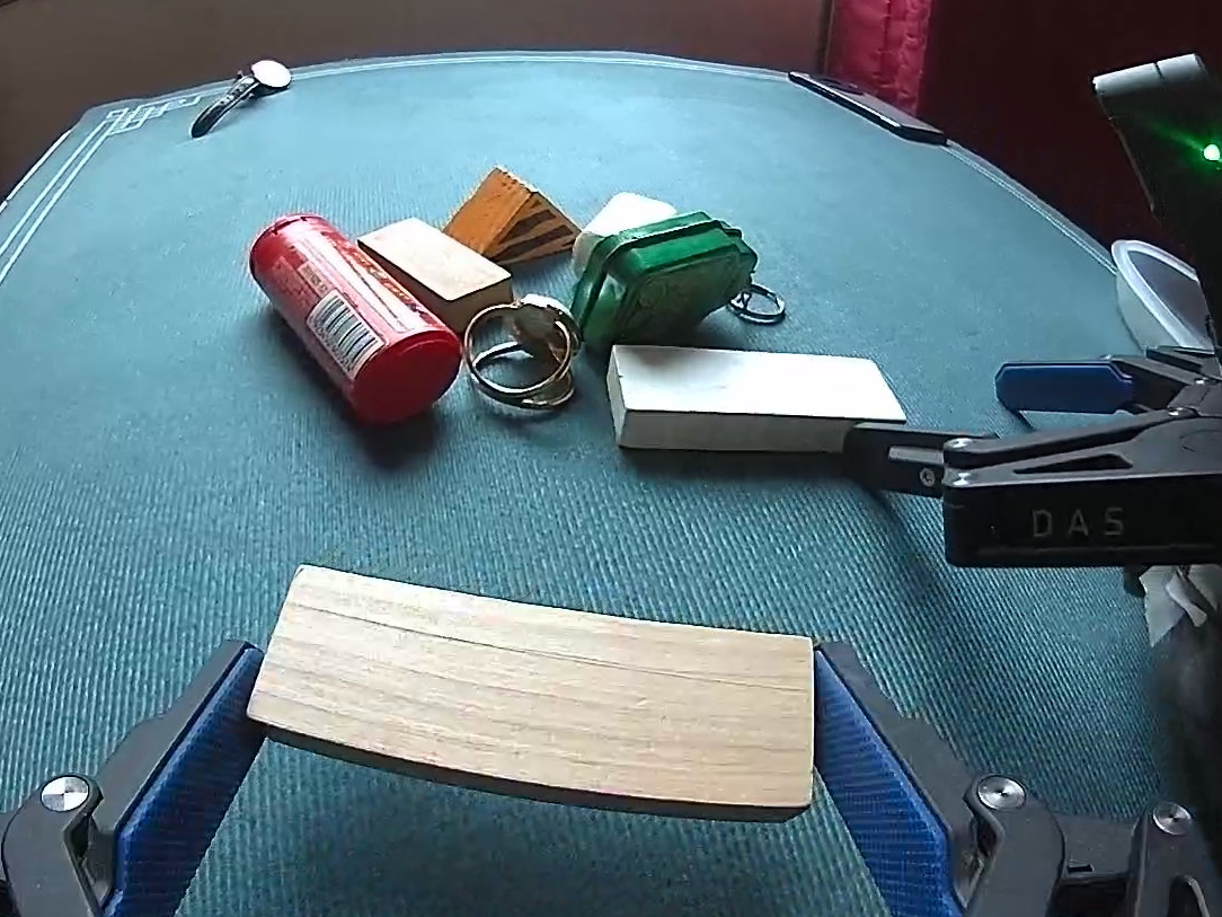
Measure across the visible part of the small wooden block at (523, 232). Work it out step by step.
True size ≈ 4.0 cm
Endpoints: (469, 197), (556, 254)
Size in pixels = sqrt((556 - 469)^2 + (254 - 197)^2) = 104 px
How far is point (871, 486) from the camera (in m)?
0.18
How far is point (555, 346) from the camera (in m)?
0.21
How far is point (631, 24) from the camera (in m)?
0.68
